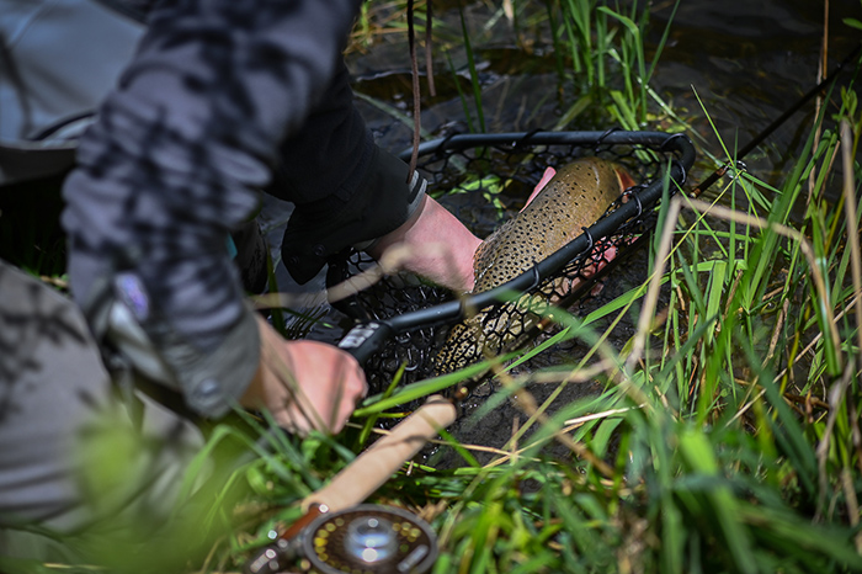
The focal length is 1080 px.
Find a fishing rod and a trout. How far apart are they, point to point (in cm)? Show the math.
Fishing rod: at (777, 122), depth: about 119.5 cm
Trout: at (530, 249), depth: about 114.8 cm
Offset across the image: about 31.3 cm
Depth offset = 119.5 - 114.8 = 4.7 cm
Straight-line distance = sqrt(offset across the image^2 + depth offset^2) = sqrt(31.3^2 + 4.7^2) = 31.7 cm
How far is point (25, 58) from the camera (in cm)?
78.7
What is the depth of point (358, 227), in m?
1.103
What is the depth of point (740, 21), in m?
1.537
